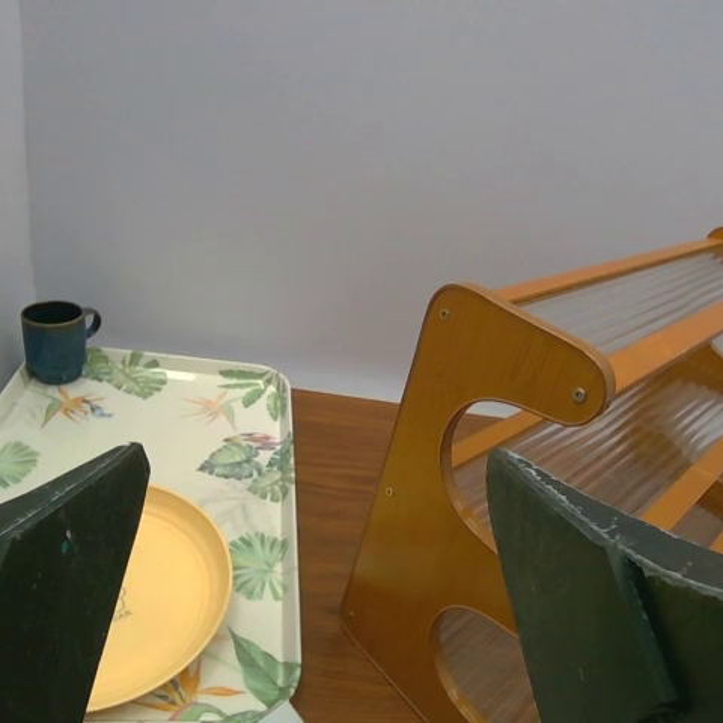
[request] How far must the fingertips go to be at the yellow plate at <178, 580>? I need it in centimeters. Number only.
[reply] 37.2
